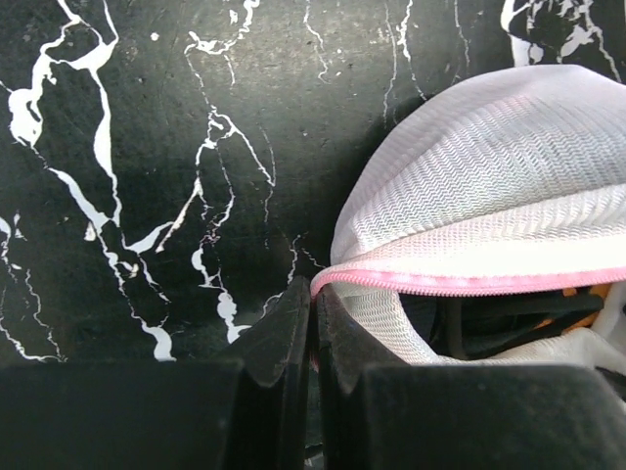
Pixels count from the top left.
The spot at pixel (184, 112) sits 0.174 meters from the camera.
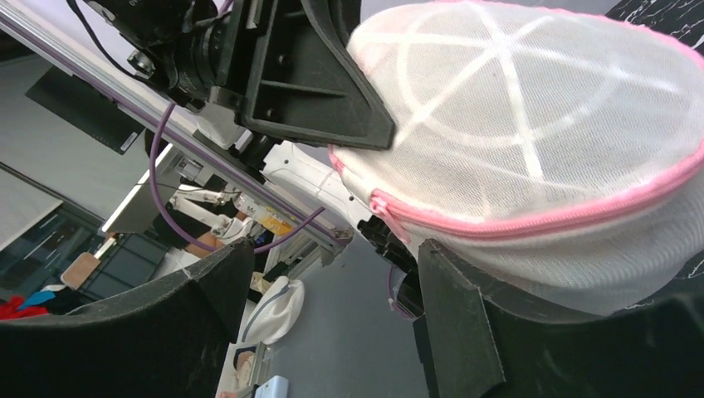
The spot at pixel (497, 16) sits 0.153 meters from the camera.
